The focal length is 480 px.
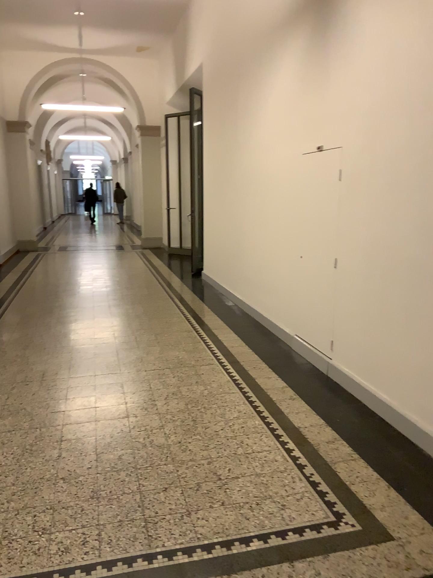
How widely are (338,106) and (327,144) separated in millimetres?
292

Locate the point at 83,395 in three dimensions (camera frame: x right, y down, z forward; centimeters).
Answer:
(-95, 76, 341)

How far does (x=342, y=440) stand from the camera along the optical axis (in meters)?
2.79

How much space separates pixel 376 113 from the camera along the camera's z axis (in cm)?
302

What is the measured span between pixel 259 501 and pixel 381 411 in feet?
4.01

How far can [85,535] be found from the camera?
6.66ft

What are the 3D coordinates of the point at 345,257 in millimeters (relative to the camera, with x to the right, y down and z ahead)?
(933, -218, 3510)

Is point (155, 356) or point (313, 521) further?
point (155, 356)

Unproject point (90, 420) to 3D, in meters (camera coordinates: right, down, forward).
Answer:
(-0.81, 0.84, 3.05)

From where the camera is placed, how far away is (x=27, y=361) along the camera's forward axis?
406cm

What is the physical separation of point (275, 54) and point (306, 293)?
234 centimetres

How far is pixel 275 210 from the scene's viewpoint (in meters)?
4.82

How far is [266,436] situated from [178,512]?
33.1 inches

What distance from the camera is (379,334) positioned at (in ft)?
10.3

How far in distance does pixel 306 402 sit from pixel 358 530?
127 centimetres

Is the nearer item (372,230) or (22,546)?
(22,546)

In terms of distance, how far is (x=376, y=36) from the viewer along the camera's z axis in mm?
2967

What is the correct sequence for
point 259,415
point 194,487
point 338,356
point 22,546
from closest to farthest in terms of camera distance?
point 22,546 → point 194,487 → point 259,415 → point 338,356

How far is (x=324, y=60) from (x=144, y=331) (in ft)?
9.70

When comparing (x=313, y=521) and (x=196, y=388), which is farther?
(x=196, y=388)

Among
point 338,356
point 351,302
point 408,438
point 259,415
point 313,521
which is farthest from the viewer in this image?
point 338,356

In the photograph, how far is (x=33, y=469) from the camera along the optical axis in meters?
2.51

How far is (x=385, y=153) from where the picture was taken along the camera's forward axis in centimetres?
295
